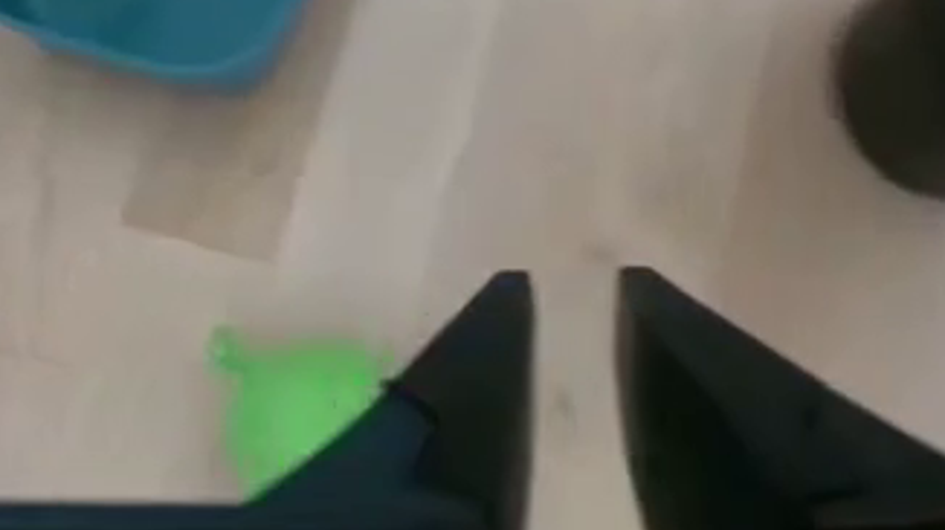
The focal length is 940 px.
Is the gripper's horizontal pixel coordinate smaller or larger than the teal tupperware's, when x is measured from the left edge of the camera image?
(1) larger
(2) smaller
1
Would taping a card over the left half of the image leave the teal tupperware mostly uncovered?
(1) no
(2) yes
1
